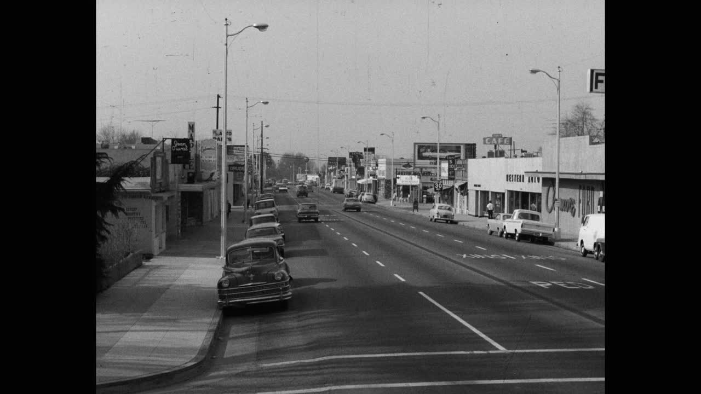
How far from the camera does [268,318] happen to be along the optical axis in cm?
1727

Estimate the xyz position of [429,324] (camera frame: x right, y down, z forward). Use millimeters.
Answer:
(1636, 2651, 15273)

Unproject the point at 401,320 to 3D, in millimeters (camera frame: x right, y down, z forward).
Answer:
(1089, 2667, 15773)

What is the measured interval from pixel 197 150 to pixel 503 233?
2358 cm

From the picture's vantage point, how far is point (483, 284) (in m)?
21.7

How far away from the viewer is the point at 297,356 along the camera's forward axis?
12.8 m

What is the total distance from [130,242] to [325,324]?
47.0 feet

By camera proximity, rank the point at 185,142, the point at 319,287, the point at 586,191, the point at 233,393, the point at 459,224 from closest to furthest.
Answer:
the point at 233,393 → the point at 319,287 → the point at 185,142 → the point at 586,191 → the point at 459,224

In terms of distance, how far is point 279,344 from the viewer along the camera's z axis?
14.0 metres

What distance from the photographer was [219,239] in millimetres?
39781

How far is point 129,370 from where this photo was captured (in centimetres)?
1164

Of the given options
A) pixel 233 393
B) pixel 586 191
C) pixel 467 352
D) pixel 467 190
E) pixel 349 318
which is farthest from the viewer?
pixel 467 190

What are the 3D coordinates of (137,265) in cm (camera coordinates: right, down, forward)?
(-761, 246, 2625)

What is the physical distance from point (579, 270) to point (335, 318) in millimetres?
12558

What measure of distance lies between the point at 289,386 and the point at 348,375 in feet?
3.17

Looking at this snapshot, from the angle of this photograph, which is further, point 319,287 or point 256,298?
point 319,287

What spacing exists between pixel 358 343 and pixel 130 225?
18139mm

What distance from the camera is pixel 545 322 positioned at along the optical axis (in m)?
15.3

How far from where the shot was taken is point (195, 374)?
471 inches

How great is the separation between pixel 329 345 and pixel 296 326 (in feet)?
7.96

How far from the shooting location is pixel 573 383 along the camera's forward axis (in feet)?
33.8

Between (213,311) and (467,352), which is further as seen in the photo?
(213,311)

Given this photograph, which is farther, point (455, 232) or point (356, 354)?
point (455, 232)
